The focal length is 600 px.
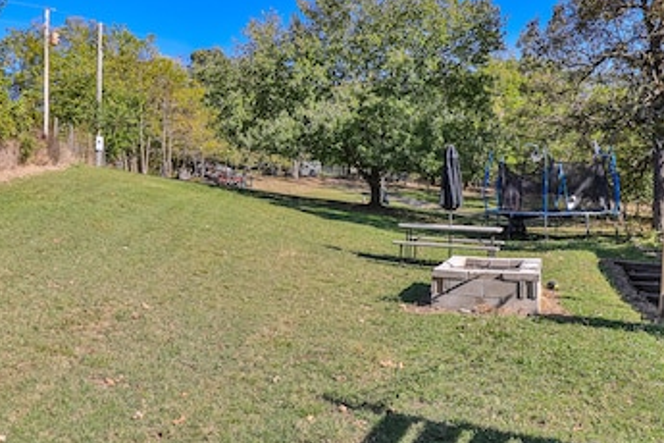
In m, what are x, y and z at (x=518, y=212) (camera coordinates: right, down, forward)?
(4.88, -0.26, 16.05)

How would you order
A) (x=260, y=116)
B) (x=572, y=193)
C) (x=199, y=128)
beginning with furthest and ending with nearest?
(x=199, y=128) → (x=260, y=116) → (x=572, y=193)

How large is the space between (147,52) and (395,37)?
688 inches

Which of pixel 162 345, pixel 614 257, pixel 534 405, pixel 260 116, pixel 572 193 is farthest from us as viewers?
pixel 260 116

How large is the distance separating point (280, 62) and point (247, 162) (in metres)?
14.1

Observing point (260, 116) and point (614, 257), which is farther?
point (260, 116)

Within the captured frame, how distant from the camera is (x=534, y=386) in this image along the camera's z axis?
4.69 m

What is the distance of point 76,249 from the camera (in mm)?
8501

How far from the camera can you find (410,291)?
27.3ft

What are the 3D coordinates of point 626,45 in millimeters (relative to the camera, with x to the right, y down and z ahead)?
(8196, -4960, 16921)

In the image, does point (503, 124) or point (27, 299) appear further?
point (503, 124)

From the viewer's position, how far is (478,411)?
4168 mm

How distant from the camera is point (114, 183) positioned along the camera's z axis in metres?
15.9

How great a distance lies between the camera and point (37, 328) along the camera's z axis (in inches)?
216

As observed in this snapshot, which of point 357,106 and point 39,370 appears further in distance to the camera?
point 357,106

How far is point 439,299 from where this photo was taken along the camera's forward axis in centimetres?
737

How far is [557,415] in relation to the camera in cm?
414

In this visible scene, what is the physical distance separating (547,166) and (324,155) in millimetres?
7620

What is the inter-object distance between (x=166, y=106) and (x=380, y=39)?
49.3 ft

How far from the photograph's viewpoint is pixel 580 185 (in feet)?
56.9

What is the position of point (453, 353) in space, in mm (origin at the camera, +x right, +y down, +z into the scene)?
(1079, 1176, 5532)

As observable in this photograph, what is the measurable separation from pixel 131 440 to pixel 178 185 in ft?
55.9

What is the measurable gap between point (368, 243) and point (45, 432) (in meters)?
9.88
